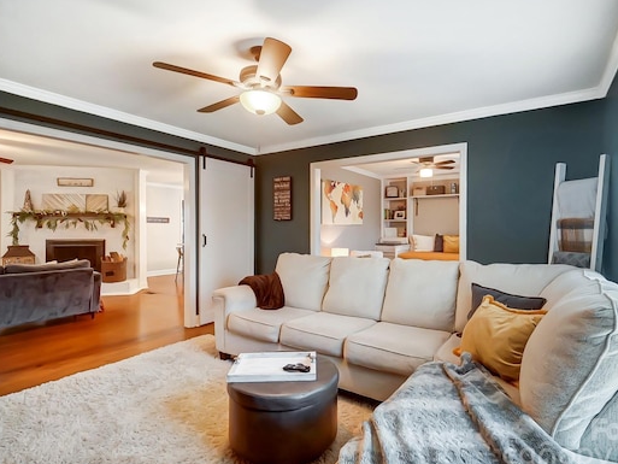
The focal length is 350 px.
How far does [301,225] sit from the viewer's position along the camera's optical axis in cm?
477

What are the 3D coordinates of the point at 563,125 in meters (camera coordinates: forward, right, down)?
(2.91, 2.24, -0.93)

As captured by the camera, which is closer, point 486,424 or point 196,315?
point 486,424

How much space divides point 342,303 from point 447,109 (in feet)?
7.05

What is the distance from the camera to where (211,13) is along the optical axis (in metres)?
1.94

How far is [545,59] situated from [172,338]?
4.28 meters

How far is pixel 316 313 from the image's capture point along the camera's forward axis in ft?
9.93

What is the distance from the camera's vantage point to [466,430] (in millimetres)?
1121

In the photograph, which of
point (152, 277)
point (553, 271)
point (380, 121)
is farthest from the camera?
point (152, 277)

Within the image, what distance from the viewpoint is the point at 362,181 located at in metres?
6.78

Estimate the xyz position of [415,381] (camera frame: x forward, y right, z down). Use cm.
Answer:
(158, 50, 70)

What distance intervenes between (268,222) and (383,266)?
98.3 inches

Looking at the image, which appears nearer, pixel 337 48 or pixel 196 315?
pixel 337 48

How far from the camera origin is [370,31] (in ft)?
6.75

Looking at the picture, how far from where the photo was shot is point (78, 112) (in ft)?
11.3

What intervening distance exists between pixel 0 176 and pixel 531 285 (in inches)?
333

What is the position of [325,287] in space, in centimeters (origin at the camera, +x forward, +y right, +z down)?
(327, 17, 52)

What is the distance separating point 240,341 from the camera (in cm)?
305

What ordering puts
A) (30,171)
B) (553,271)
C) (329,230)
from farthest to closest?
(30,171) > (329,230) > (553,271)

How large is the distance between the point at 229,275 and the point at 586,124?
4.27m

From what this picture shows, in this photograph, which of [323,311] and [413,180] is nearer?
[323,311]

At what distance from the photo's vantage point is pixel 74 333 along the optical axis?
4199 mm

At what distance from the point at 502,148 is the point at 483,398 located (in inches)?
106
